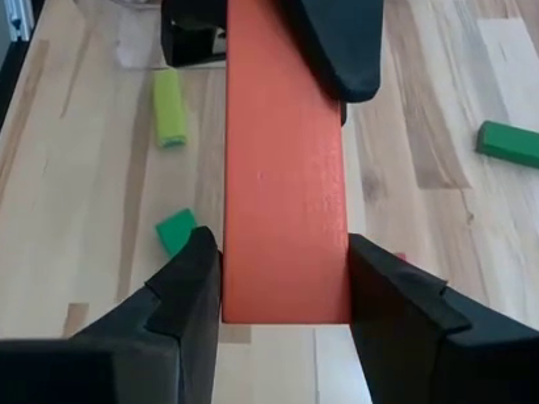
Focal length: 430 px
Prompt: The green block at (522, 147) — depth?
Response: I'd estimate 327mm.

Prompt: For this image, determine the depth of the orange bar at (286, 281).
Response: Around 96mm.

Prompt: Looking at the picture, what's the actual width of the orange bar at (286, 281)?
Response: The orange bar at (286, 281): about 28mm.

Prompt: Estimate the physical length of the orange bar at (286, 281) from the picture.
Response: close to 73mm

